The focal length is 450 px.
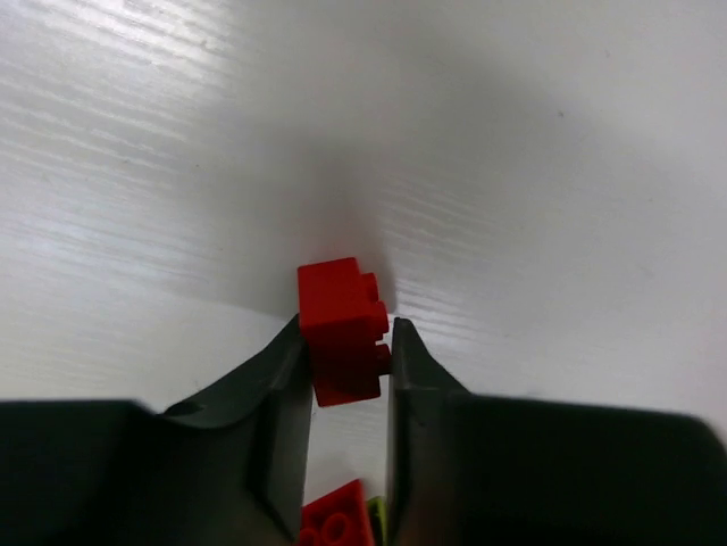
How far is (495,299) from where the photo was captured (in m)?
0.163

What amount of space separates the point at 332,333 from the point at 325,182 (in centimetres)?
4.3

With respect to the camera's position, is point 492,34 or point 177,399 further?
point 177,399

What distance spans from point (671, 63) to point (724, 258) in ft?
0.285

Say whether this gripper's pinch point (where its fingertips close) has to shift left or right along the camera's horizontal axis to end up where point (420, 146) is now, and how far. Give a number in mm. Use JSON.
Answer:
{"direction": "right", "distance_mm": 23}

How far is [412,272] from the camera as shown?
15.0 centimetres

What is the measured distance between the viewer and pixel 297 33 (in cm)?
10.8

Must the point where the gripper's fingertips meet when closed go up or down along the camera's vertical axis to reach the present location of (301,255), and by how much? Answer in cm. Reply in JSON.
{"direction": "up", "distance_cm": 2.3}

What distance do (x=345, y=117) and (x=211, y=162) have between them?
0.038 meters

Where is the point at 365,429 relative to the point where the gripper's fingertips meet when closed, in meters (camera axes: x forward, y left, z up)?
(0.037, -0.007, -0.047)

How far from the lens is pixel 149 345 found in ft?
0.483

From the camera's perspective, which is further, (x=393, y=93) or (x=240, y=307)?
(x=240, y=307)

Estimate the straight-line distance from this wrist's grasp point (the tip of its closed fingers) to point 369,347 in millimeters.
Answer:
26

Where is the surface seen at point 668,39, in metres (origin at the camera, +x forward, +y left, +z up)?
(0.124, -0.086, 0.067)

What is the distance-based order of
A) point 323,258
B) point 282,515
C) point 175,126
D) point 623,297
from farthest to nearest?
point 623,297, point 323,258, point 175,126, point 282,515

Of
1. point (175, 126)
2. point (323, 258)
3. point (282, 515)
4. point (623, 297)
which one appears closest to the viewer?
point (282, 515)

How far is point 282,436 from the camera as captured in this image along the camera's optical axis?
9.1 centimetres

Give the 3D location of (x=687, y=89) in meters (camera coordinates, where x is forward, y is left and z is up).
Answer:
(0.133, -0.098, 0.057)

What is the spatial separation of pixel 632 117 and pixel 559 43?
3.6cm

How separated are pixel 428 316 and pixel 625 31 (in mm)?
103

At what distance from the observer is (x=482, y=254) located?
0.497 feet

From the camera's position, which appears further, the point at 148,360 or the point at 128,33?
the point at 148,360

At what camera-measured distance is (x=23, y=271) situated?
5.00 inches

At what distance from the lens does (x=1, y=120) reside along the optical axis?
0.107m

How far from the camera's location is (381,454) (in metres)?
0.197

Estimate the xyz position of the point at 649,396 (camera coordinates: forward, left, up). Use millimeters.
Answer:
(210, -136, -57)

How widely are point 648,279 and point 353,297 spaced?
121 mm
